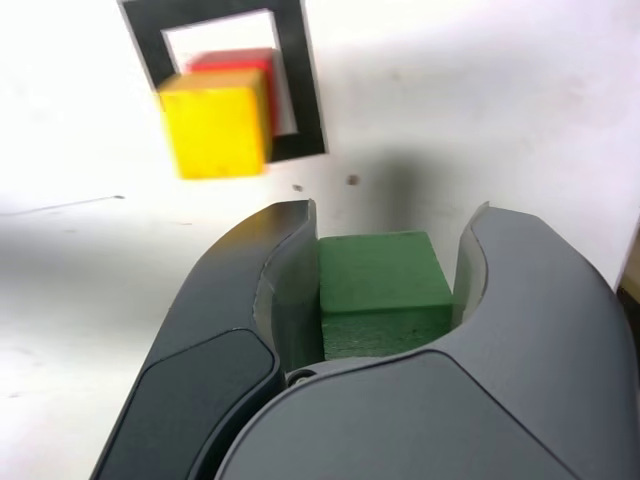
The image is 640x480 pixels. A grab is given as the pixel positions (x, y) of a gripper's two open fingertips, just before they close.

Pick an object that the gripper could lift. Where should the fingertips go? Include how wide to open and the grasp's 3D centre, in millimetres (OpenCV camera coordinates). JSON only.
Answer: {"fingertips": [[161, 117], [288, 110]], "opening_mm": 64, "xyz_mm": [-46, -63, 194]}

